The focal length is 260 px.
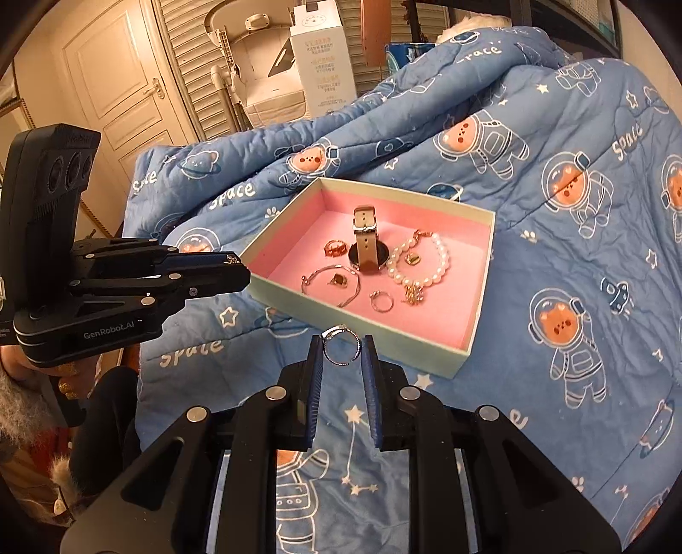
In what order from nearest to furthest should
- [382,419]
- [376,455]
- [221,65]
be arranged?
1. [382,419]
2. [376,455]
3. [221,65]

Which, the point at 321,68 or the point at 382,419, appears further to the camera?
the point at 321,68

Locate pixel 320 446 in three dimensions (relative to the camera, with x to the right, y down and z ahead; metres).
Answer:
(-0.014, 0.121, 0.156)

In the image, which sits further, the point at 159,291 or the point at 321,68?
the point at 321,68

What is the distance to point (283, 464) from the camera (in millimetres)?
148

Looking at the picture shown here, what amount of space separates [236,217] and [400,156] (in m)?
0.228

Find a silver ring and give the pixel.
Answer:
(341, 347)

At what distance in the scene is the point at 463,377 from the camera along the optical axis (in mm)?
171

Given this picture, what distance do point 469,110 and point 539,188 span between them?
16.9 cm

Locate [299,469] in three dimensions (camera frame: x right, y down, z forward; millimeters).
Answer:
(-29, 136, 145)

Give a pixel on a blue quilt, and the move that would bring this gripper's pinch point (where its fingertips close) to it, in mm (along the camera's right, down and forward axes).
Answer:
[554,212], offset (248, -109, 94)

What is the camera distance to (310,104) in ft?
1.659

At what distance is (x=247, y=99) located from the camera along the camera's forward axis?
964 millimetres

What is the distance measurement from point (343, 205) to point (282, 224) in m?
0.083

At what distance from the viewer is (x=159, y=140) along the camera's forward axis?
1503 millimetres

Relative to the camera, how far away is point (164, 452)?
0.047m

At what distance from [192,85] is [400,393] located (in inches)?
62.56

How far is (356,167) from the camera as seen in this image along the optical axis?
13.26 inches

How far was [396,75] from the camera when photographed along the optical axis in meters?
0.342
